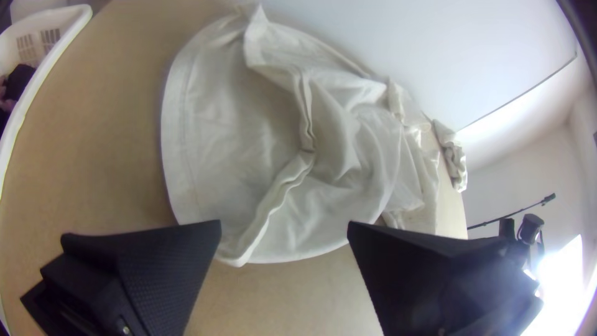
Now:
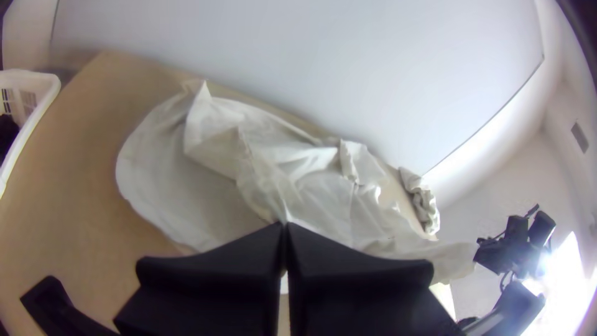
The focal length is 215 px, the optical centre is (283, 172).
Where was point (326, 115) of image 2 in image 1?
[369, 56]
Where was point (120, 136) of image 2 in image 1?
[169, 50]
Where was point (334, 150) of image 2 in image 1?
[383, 87]
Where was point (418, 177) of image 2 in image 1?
[452, 132]
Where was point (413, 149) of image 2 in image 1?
[447, 105]
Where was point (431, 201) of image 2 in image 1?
[461, 159]
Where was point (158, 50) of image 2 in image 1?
out of view
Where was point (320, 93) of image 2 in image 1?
[366, 33]
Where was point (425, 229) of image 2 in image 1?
[453, 185]
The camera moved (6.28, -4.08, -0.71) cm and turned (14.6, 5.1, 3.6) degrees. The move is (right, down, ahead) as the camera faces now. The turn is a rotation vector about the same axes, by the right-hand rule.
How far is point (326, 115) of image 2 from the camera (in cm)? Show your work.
Same point in image 1: (369, 56)
Lens distortion: too large to triangulate
Estimated depth ~ 71.8 cm
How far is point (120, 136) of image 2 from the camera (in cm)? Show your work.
Same point in image 1: (169, 50)
Lens distortion: too large to triangulate
Estimated depth ~ 25.4 cm
